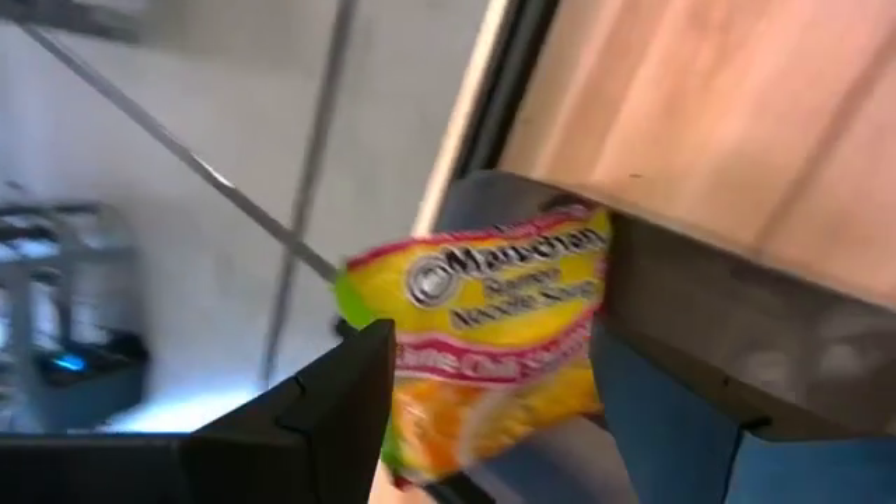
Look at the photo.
is the gripper's straight-ahead path more than 50 mm wide of the yellow ramen noodle packet? True or false?
=> false
For the gripper to distance itself from the bin @ (728, 303), does it need to move left or right?
=> left
